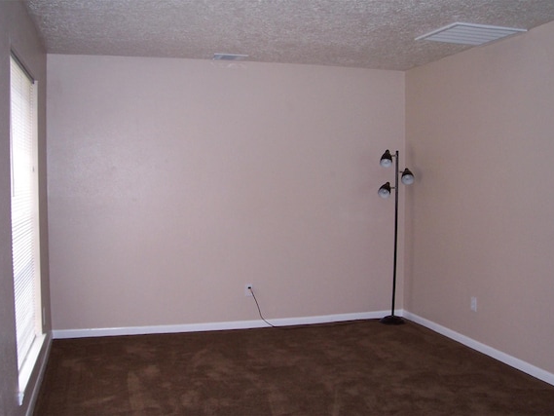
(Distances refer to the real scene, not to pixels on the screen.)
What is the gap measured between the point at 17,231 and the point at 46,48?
193 centimetres

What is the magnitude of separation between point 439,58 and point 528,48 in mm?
1044

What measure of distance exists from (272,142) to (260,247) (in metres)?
1.01

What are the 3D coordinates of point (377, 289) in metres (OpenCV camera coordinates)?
(1.02, 0.83, 5.52)

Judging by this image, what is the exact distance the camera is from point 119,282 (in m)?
4.88

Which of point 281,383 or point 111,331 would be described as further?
point 111,331

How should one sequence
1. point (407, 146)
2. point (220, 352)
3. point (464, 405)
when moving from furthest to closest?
1. point (407, 146)
2. point (220, 352)
3. point (464, 405)

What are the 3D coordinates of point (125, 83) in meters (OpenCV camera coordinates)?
(-1.34, -1.10, 4.81)

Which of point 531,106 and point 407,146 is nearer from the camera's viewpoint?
point 531,106

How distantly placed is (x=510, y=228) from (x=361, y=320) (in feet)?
6.25

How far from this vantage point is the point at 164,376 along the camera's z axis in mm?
3894

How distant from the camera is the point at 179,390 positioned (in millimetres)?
3642

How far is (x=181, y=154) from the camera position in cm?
495

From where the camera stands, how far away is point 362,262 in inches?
215

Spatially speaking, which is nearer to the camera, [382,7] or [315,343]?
[382,7]

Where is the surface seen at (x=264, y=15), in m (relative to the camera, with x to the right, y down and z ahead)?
(-0.08, -1.27, 3.57)

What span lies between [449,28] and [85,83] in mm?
3030

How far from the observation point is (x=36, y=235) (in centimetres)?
405

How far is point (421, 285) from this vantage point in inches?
206

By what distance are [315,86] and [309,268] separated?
5.81ft

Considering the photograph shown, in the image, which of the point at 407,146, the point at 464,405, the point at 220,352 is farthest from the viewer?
the point at 407,146

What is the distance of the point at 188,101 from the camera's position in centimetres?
494

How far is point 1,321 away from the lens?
2.38 m
